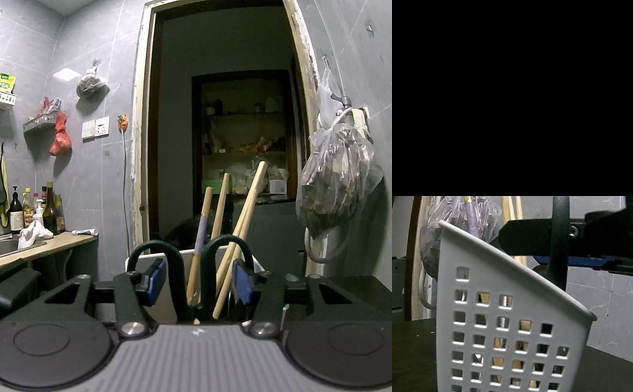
Q1. depth of the white plastic utensil holder at 511,336
A1. Roughly 0.092 m

Q2. Which is at less depth: the spot at pixel 402,378 or the spot at pixel 615,306?
A2. The spot at pixel 402,378

Q3. What's the depth to the spot at pixel 411,300?
A3. Roughly 0.776 m

